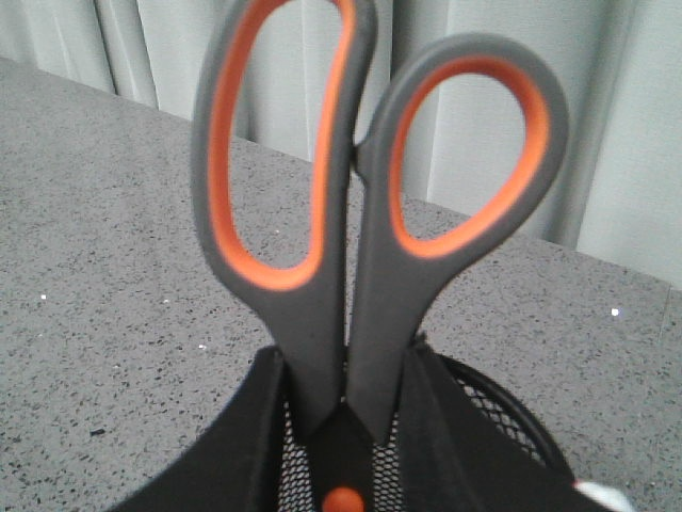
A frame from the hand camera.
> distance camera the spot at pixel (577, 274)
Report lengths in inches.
13.7 inches from the camera.
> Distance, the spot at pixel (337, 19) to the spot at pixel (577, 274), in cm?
I'd say 24.7 centimeters.
